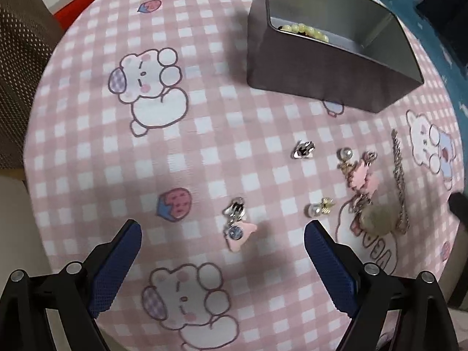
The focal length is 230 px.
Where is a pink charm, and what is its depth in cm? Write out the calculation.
Location: (237, 235)
Opposite edges: (228, 245), (247, 222)
Size in pixels = sqrt((247 - 228)**2 + (245 - 222)**2) = 30 px
Real size ~ 2.0 cm
Distance = focal length * real size / size in pixels = 230 * 2.0 / 30 = 15.3 cm
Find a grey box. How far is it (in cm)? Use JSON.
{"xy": [367, 66], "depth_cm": 12.0}
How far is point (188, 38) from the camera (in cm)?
17.8
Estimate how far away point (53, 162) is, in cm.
14.4
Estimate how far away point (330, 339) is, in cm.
13.4
